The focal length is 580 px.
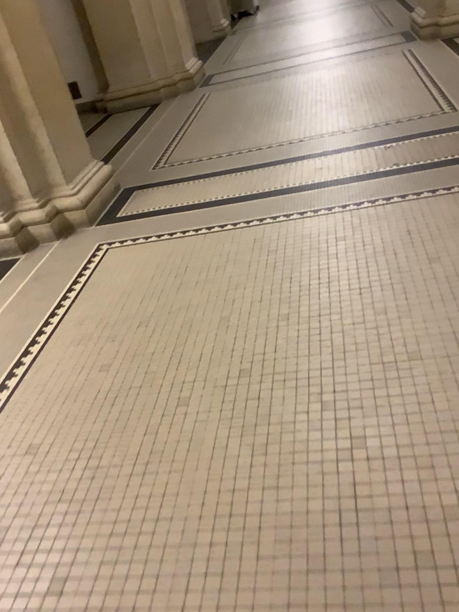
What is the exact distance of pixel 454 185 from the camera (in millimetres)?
3185

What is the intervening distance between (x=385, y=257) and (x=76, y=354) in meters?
1.47

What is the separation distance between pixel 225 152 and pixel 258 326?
8.68 ft

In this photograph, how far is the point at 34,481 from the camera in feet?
6.37

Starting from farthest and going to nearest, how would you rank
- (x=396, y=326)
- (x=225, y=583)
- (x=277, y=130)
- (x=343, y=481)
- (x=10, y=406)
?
1. (x=277, y=130)
2. (x=10, y=406)
3. (x=396, y=326)
4. (x=343, y=481)
5. (x=225, y=583)

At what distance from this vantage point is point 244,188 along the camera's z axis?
393cm

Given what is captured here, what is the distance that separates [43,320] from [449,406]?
6.52 feet

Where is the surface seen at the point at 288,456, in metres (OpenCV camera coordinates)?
(0.18, 0.46, 1.78)

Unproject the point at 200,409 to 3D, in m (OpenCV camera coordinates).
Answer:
(-0.10, 0.37, 2.06)

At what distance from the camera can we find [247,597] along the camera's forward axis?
55.8 inches

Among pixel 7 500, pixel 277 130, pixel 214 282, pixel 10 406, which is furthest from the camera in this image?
pixel 277 130

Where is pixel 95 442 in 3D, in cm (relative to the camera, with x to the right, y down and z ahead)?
(-47, 48, 204)

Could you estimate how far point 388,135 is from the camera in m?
4.18

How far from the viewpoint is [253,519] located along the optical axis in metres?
1.61

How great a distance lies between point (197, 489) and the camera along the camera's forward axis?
1750 mm

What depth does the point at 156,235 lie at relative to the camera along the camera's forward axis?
3.56m

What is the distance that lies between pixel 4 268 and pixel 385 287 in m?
2.44

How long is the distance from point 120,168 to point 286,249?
240cm

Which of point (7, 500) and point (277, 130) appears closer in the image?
point (7, 500)

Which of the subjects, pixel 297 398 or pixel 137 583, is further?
pixel 297 398

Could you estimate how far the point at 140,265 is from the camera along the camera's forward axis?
3235 mm

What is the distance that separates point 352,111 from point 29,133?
8.75ft

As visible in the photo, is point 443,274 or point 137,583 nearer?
point 137,583
